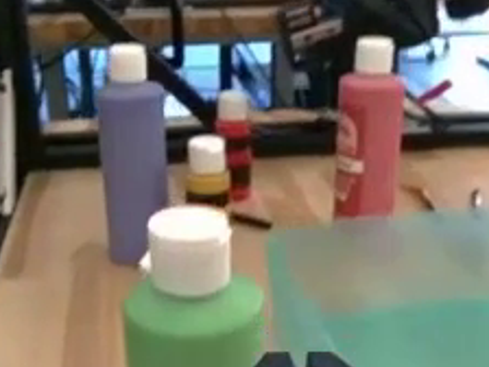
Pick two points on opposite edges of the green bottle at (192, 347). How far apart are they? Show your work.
Physical size ≈ 5.0 cm
Opposite edges: (125, 347), (263, 347)
Apparent size = 263 - 125 = 138 px
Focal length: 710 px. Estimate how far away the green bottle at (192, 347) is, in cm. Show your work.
Distance from the camera = focal length · physical size / apparent size = 710 · 5.0 / 138 = 25.7 cm
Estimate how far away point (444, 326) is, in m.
0.490
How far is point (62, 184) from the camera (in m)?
0.744
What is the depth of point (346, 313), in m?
0.506
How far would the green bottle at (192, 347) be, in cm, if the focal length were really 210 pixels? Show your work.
Distance from the camera = focal length · physical size / apparent size = 210 · 5.0 / 138 = 7.6 cm
